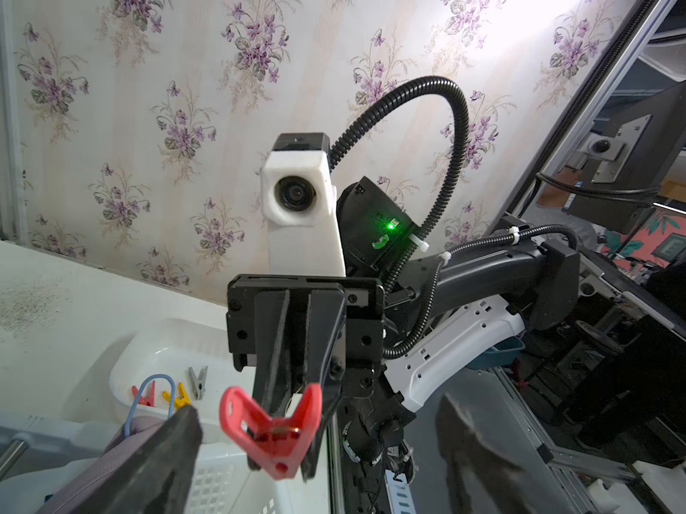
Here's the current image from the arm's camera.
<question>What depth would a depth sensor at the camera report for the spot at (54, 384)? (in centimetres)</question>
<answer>37.4 centimeters</answer>
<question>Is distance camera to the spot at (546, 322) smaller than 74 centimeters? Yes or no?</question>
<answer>Yes</answer>
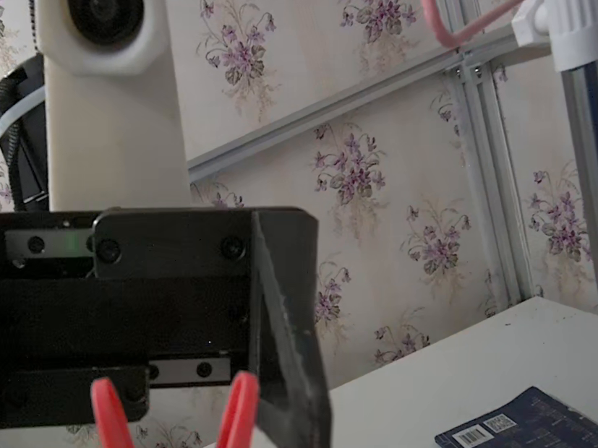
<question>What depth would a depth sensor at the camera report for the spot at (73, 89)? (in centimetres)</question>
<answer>15.3 centimeters</answer>
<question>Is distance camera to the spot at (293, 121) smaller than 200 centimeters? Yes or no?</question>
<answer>Yes</answer>
